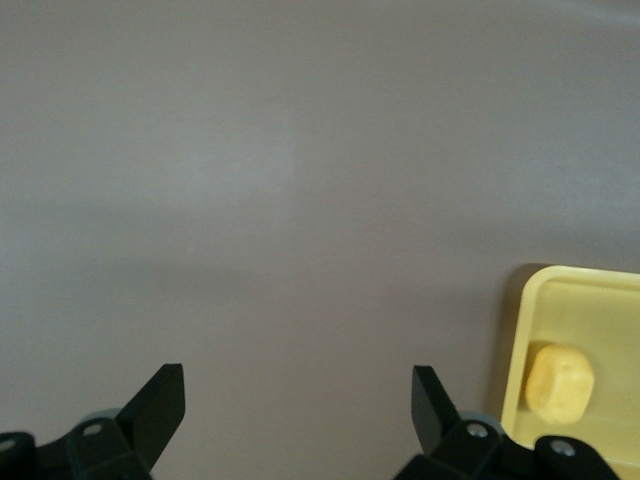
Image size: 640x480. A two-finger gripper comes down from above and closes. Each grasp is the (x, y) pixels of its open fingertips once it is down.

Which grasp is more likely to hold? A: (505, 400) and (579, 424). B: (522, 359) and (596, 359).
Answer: B

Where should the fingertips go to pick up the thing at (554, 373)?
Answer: [[518, 369], [593, 395]]

